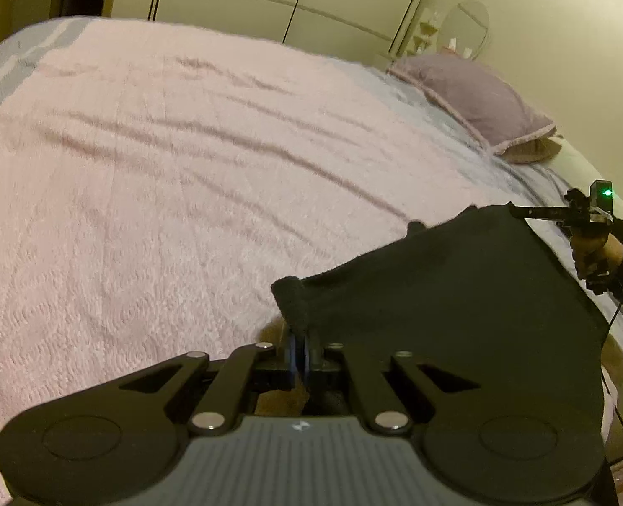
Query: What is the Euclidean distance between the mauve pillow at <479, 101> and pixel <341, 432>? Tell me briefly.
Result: Just about 137.7 centimetres.
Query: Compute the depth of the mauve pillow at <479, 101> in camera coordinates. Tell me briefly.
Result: Looks like 105.3 centimetres.
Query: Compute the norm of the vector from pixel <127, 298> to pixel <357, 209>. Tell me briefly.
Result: ~24.5 centimetres
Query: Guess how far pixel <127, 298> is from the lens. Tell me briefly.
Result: Roughly 17.1 centimetres from the viewpoint.
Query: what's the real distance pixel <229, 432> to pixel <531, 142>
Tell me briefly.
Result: Somewhere around 143.0 centimetres.
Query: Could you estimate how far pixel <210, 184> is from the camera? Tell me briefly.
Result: Maybe 28.2 centimetres.
